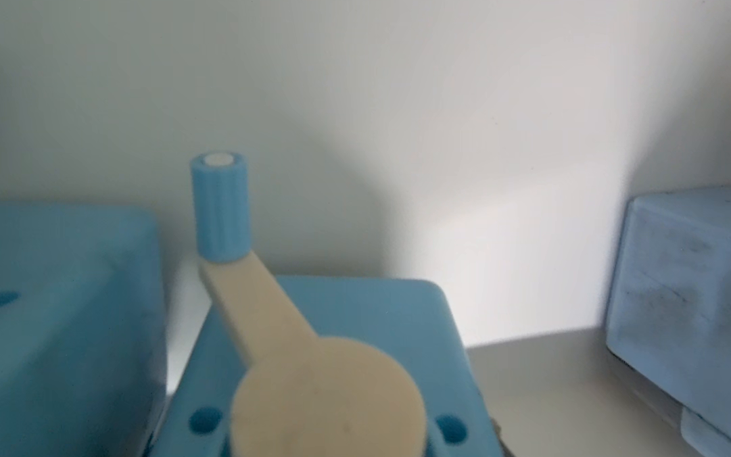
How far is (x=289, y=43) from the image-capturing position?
0.358ft

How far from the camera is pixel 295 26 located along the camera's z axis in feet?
0.355

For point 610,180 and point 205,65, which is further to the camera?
point 610,180

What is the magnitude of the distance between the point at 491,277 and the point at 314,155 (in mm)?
71

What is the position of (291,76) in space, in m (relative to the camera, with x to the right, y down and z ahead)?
(-0.019, -0.037, 0.112)

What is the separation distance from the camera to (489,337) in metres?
0.161

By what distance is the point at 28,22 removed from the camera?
92mm

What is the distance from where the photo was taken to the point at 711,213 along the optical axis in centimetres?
13.9

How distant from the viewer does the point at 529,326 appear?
16.5 centimetres

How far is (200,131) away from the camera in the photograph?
11.1cm

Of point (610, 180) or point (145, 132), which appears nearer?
point (145, 132)

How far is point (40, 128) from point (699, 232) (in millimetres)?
172

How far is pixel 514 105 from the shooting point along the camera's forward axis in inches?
5.22

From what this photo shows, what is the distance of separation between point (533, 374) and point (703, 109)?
97 millimetres

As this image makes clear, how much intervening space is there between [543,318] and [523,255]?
0.085ft

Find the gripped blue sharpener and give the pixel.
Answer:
[307, 451]

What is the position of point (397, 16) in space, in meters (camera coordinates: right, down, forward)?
(0.008, -0.051, 0.114)

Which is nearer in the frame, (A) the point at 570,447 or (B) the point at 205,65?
(B) the point at 205,65
